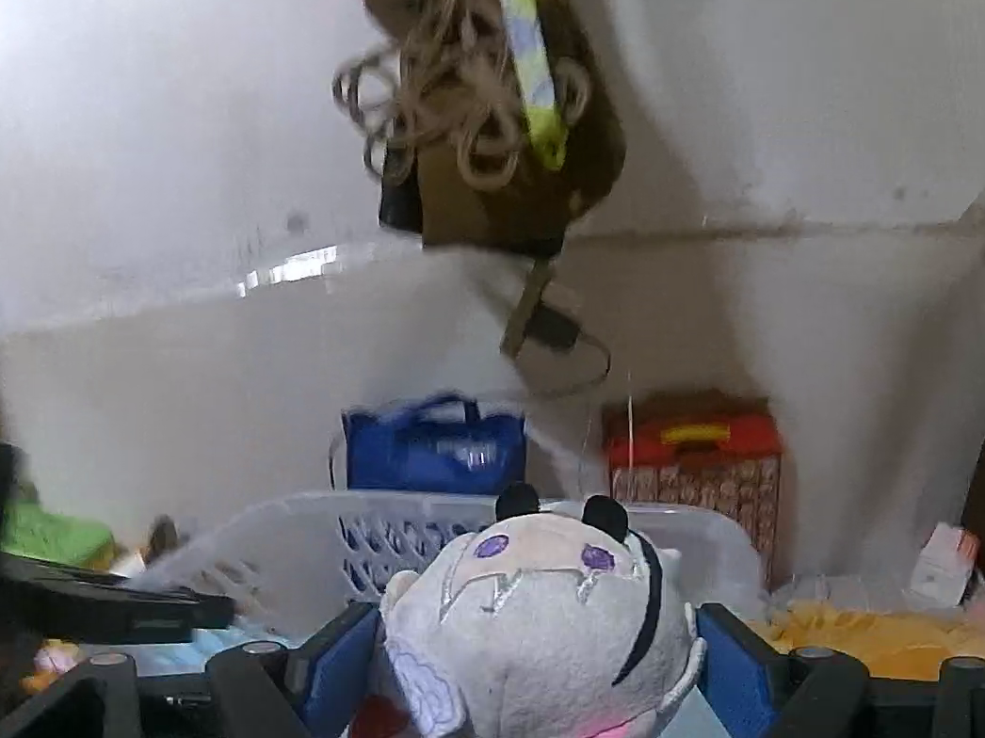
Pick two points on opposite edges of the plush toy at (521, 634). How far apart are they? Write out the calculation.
Actual span ≈ 6.1 cm
Edge pixels: (381, 603), (697, 674)
Span in pixels = √((697 − 381)² + (674 − 603)²) = 324 px
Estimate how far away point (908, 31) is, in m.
0.840
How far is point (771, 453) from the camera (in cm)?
98.9
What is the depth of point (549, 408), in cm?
100.6
